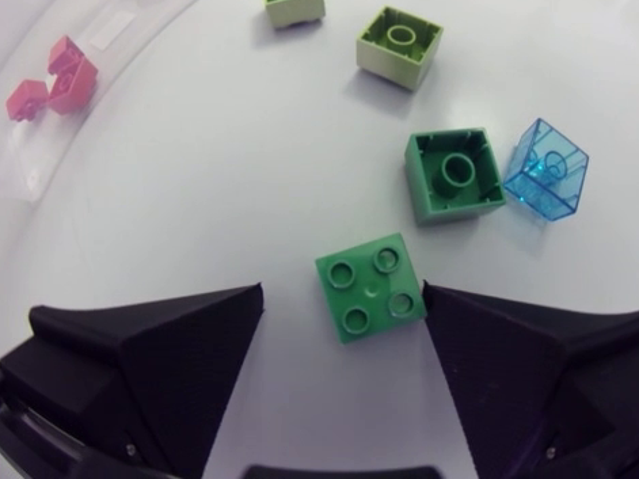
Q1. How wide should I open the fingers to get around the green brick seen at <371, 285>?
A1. About 3.1 cm

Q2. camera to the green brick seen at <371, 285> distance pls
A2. About 10.2 cm

